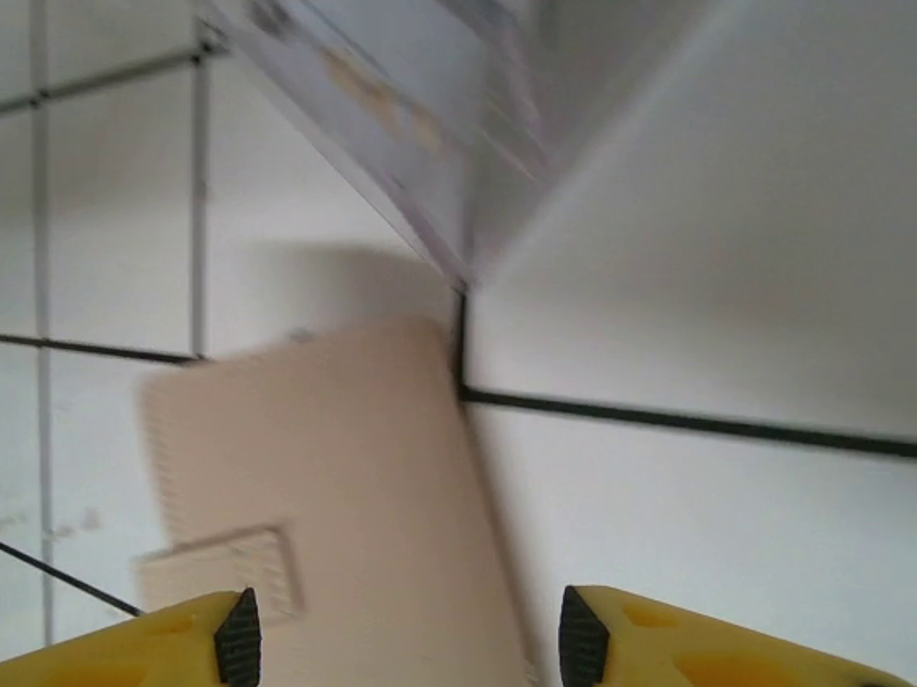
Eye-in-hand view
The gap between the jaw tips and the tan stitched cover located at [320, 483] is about 6.2 cm.
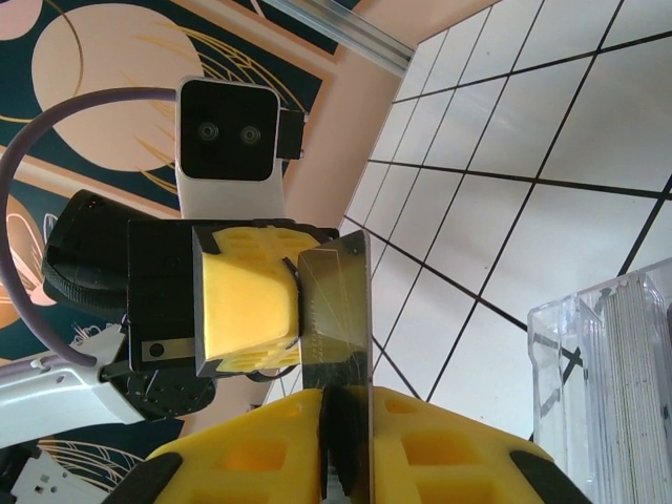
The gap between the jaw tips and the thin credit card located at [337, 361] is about 1.3 cm.
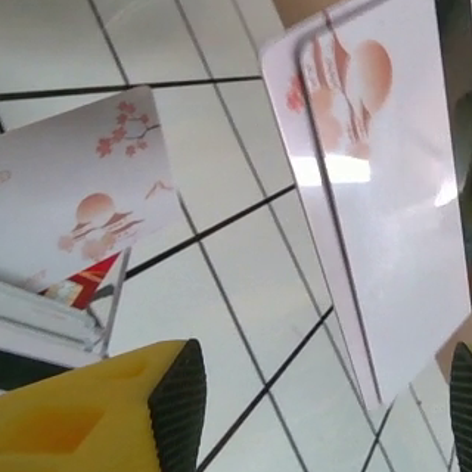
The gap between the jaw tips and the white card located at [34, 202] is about 12.3 cm.
